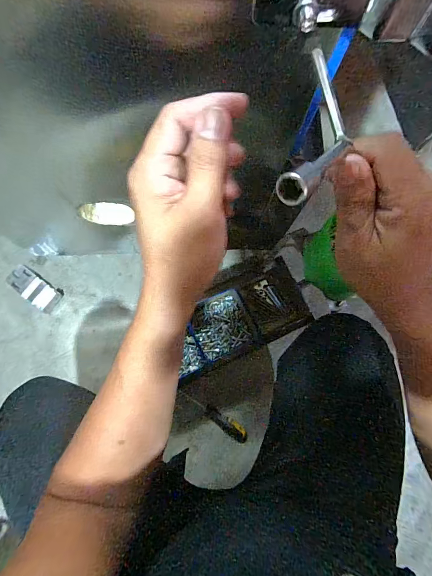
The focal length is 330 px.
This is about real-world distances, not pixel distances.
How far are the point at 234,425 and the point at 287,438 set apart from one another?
0.790ft

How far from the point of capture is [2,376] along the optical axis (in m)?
0.780

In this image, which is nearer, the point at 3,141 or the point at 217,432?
the point at 217,432

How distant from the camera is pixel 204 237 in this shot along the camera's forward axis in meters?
0.204

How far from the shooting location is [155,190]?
0.671ft

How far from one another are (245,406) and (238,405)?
0.016m

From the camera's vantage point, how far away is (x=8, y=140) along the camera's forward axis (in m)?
0.874

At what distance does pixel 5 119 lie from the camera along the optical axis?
2.815 feet

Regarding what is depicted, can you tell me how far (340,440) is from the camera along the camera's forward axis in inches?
20.18

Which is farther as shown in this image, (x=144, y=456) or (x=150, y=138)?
(x=144, y=456)

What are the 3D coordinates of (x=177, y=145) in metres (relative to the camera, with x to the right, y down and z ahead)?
(-0.024, -0.088, 0.204)

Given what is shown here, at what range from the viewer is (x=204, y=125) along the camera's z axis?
0.192m

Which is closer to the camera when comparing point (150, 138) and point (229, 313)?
point (150, 138)

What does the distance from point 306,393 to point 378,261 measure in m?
0.385

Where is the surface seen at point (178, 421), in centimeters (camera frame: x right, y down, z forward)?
(-8.5, 30.2, 74.7)

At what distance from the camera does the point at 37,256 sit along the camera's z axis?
0.820 meters

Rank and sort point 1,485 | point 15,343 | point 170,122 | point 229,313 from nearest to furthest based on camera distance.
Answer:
point 170,122, point 1,485, point 229,313, point 15,343

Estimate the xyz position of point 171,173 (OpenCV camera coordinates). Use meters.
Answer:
(-0.028, -0.072, 0.208)

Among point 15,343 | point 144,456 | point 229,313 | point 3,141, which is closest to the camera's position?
point 144,456

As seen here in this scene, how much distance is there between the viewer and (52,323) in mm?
789

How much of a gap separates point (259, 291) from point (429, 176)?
55.5 cm

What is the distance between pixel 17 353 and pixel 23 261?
0.223 m

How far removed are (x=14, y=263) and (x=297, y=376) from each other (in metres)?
0.716
